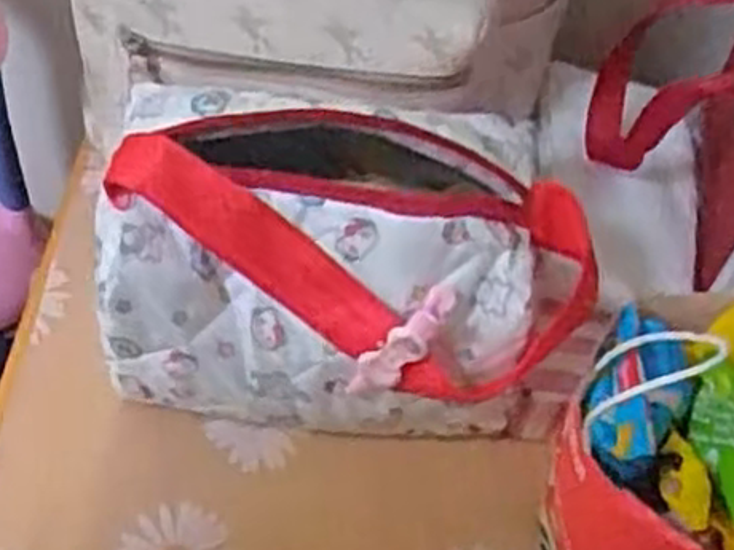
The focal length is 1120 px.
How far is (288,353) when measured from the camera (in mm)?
510

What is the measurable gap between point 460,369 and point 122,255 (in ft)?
0.52

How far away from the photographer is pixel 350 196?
0.49 m

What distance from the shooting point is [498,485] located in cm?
55.1

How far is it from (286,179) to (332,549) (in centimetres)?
17.6

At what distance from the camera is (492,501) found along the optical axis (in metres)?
0.55

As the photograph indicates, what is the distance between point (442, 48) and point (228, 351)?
0.17 m

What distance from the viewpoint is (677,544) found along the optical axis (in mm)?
416

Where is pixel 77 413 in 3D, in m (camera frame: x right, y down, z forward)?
(-0.181, 0.087, 0.689)

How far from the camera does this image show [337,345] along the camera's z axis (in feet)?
1.65

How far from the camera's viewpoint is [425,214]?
1.592ft

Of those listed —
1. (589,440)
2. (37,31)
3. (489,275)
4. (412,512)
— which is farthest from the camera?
(37,31)

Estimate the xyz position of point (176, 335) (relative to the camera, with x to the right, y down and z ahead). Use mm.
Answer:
(-86, 27, 504)

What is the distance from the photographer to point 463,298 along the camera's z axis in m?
0.49

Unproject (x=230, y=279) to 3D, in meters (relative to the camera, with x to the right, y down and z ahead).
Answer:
(-0.061, 0.002, 0.499)

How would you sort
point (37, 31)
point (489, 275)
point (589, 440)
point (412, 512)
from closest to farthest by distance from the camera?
1. point (589, 440)
2. point (489, 275)
3. point (412, 512)
4. point (37, 31)

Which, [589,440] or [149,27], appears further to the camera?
[149,27]

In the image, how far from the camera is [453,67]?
54.4cm

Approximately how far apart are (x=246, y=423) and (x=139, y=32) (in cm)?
19.8

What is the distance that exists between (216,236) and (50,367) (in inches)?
9.40

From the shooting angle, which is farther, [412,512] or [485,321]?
[412,512]

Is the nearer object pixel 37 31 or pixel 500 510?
pixel 500 510

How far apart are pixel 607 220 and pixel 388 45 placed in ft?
0.47
